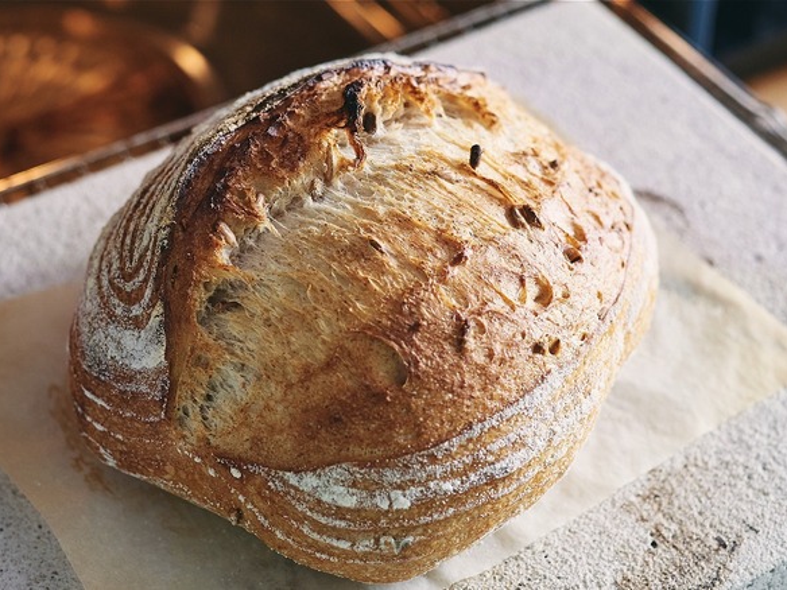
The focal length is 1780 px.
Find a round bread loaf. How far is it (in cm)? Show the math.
Pixel: (361, 314)
Edge pixels: (74, 399), (648, 229)
Span in the image = sqrt((648 - 74)^2 + (399 - 229)^2) = 599 px
Actual span: about 22.5 cm
Depth = focal length * actual span / span in the image = 1780 * 22.5 / 599 = 66.9 cm
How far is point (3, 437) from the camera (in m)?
0.73
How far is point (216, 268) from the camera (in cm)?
66.0
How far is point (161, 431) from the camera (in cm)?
67.2
